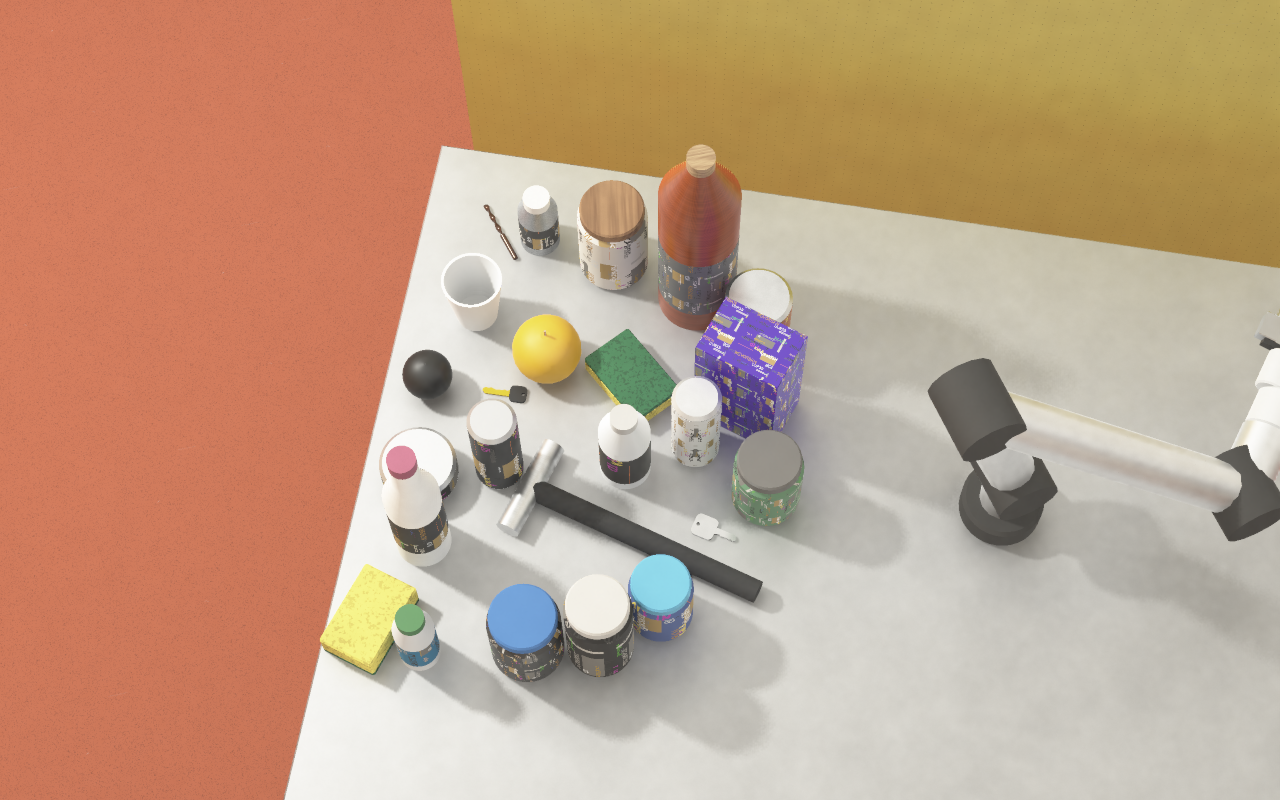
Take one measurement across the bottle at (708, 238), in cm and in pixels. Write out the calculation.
True size: about 8.5 cm
Edge pixels: (658, 238), (738, 238)
Size in pixels = 738 - 658 = 80 px
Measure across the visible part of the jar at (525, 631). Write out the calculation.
True size: about 7.4 cm
Edge pixels: (489, 638), (561, 626)
Size in pixels = sqrt((561 - 489)^2 + (638 - 626)^2) = 73 px
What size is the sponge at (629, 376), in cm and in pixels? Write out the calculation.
True size: about 10.2 cm
Edge pixels: (603, 345), (660, 411)
Size in pixels = sqrt((660 - 603)^2 + (411 - 345)^2) = 87 px
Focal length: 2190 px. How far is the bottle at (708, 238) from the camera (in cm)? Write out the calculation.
Distance = focal length * true size / size in pixels = 2190 * 8.5 / 80 = 232.7 cm
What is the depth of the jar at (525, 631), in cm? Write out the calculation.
Distance = focal length * true size / size in pixels = 2190 * 7.4 / 73 = 222.0 cm
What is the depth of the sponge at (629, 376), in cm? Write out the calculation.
Distance = focal length * true size / size in pixels = 2190 * 10.2 / 87 = 256.8 cm
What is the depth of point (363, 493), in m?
2.401
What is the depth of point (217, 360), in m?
3.231
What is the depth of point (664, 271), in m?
2.389
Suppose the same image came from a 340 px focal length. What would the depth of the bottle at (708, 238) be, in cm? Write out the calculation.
Distance = focal length * true size / size in pixels = 340 * 8.5 / 80 = 36.1 cm
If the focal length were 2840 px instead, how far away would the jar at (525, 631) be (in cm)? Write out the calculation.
Distance = focal length * true size / size in pixels = 2840 * 7.4 / 73 = 287.9 cm
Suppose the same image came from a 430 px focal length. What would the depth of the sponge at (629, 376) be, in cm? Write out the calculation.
Distance = focal length * true size / size in pixels = 430 * 10.2 / 87 = 50.4 cm
